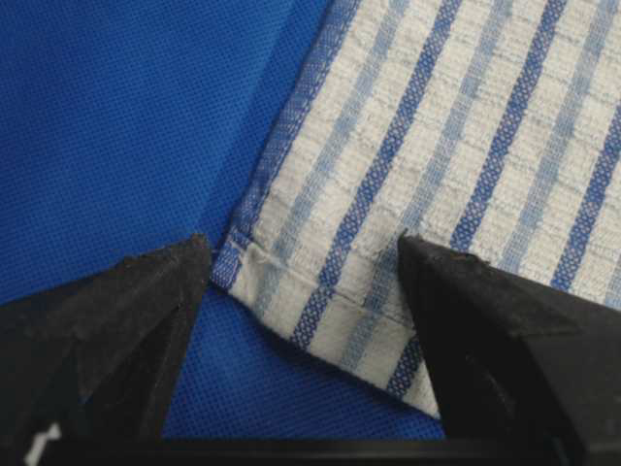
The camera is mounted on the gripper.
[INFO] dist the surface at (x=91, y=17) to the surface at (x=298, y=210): 8.3 cm
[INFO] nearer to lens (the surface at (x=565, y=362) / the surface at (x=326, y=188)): the surface at (x=565, y=362)
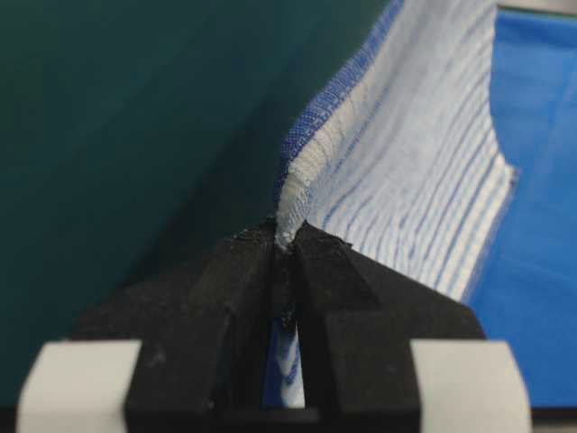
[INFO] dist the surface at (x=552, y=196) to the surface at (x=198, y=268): 39.8 cm
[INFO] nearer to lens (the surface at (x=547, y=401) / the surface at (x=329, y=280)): the surface at (x=329, y=280)
